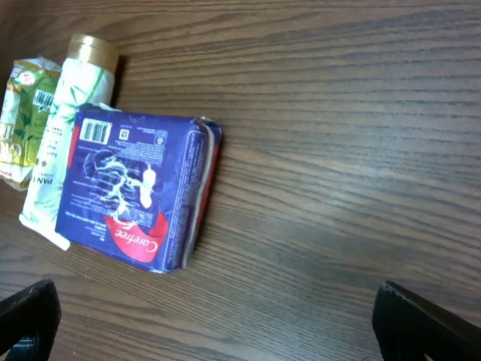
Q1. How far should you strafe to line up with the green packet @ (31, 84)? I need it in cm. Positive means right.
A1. -18.8

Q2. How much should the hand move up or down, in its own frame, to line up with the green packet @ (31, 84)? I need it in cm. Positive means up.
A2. 2.2

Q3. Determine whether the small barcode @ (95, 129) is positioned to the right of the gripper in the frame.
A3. no

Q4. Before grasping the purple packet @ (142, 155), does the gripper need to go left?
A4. yes

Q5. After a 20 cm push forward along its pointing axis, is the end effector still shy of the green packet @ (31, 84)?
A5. yes

